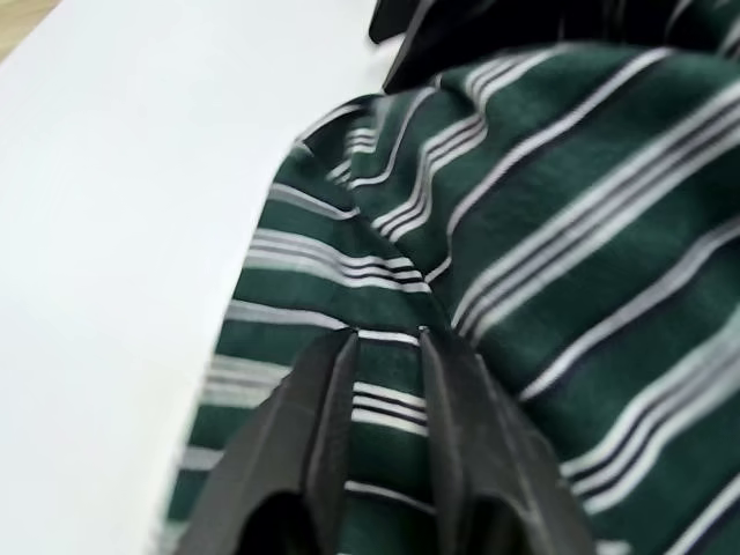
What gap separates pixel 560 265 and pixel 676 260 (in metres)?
0.023

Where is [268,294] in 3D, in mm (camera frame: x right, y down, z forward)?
(-36, -3, 115)

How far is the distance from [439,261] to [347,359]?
42mm

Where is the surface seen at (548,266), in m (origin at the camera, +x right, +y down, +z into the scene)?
(0.040, -0.008, 0.083)

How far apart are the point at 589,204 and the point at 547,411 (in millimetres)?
49

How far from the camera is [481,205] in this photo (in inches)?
3.65

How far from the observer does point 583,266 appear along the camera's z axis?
0.265 ft

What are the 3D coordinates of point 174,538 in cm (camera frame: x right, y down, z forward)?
(-5.8, 6.7, 9.9)

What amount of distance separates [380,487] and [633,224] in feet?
0.275

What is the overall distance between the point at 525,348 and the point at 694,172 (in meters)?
0.050

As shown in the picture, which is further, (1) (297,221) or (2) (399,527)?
(1) (297,221)

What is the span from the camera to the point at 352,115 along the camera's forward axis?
0.135 m

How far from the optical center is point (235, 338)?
11.2cm

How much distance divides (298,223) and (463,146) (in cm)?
5.9

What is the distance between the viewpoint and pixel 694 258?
74mm

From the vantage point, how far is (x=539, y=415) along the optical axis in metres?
0.082

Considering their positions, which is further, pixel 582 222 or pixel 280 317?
pixel 280 317

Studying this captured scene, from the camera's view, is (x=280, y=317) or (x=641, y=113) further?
(x=280, y=317)

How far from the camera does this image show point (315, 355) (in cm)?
7.8

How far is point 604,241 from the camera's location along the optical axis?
0.079 m

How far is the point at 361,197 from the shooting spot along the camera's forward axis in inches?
4.80
